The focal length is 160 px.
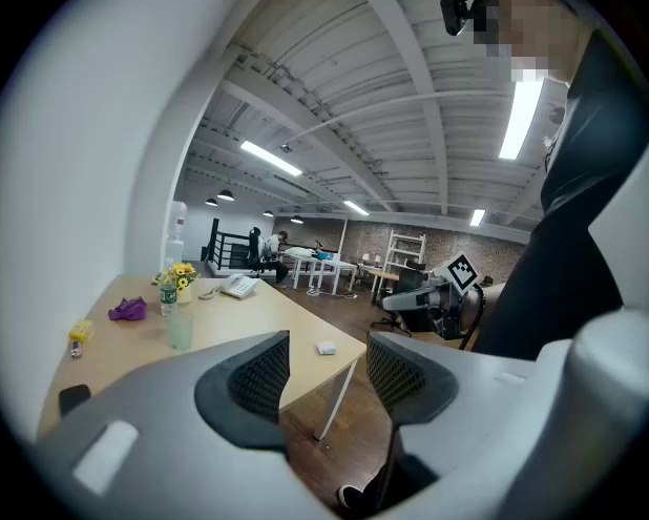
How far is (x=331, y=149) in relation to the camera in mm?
2242

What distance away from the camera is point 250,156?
2.979m

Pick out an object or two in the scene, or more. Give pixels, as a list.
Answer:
- cup (181, 328)

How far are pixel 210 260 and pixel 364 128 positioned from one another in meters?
4.626

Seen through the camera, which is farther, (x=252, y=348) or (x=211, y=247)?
(x=211, y=247)

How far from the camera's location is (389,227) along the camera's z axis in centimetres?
499.8

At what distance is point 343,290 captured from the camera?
4431mm

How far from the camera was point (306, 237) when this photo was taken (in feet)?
19.430

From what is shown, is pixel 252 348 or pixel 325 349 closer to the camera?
pixel 252 348

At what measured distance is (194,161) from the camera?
336.5cm

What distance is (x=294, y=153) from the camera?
3120 millimetres

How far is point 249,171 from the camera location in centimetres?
429.6

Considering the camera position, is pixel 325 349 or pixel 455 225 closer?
pixel 325 349

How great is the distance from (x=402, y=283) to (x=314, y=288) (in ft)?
7.200

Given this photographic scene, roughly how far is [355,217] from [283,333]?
19.016ft

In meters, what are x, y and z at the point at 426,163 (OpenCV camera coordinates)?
(1.869, -1.769, 2.332)

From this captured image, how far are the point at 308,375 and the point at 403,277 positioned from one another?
2565 mm

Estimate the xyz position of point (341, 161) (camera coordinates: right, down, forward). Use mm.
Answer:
(302, -1735, 2509)
